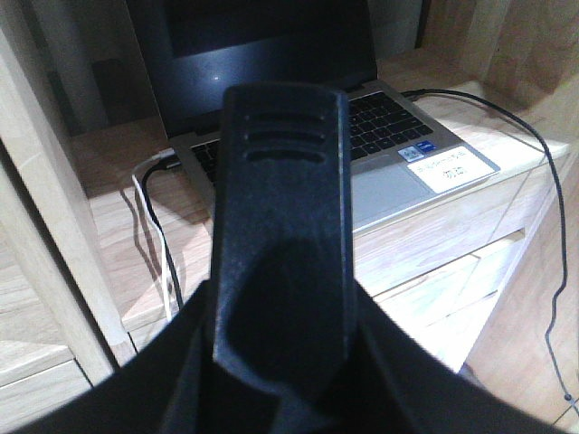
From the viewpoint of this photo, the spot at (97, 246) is 385 mm away.
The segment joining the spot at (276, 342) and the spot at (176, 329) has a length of 21 mm.
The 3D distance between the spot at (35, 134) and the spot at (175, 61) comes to 295 mm.
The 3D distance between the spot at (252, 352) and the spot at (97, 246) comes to 335 mm.
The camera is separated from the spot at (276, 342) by 88 mm.
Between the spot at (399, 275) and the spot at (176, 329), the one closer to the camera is the spot at (176, 329).
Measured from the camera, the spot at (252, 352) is 87 mm away.
